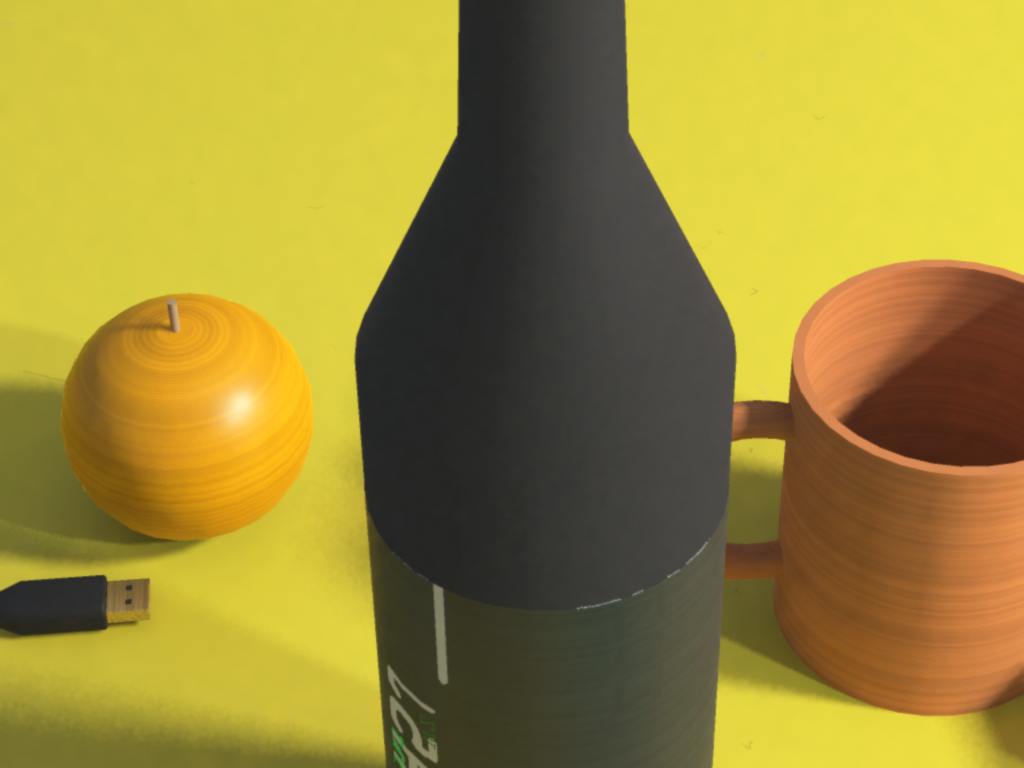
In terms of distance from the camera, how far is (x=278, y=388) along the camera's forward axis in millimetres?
689

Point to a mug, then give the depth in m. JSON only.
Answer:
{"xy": [888, 527], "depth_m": 0.624}

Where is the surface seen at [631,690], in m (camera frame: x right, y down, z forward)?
(0.025, 0.063, 0.517)

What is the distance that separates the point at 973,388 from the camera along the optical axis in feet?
2.26

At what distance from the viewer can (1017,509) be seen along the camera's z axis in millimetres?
616

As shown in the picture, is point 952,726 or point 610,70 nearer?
point 610,70

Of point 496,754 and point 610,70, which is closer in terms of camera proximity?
point 610,70

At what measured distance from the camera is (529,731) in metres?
0.52

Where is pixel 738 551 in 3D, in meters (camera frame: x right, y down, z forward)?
(0.061, 0.045, 0.676)

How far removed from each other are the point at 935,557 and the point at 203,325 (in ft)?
0.69

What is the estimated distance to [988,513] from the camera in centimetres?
61.5

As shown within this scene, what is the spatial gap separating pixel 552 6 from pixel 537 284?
0.182ft

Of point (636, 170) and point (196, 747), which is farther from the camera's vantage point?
point (196, 747)

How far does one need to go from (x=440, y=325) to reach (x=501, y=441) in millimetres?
25

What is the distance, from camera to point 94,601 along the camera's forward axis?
68.8 cm

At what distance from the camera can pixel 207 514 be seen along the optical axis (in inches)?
27.05

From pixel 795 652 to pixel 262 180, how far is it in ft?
0.88

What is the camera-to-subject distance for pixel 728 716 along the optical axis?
0.67 m
